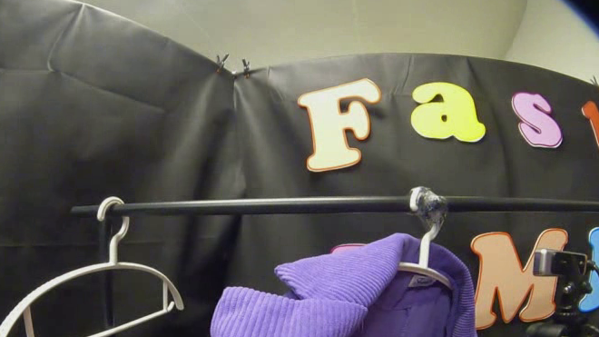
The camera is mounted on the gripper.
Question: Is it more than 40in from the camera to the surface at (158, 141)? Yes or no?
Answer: No.

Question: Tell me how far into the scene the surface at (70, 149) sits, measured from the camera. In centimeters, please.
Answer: 42.0cm or so.

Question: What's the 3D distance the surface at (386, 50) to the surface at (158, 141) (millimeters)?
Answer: Roughly 870mm.

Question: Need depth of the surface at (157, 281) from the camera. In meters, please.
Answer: Approximately 0.528m.

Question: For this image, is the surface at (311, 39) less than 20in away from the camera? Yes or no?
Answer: No.

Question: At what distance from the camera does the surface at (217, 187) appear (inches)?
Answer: 31.4in.

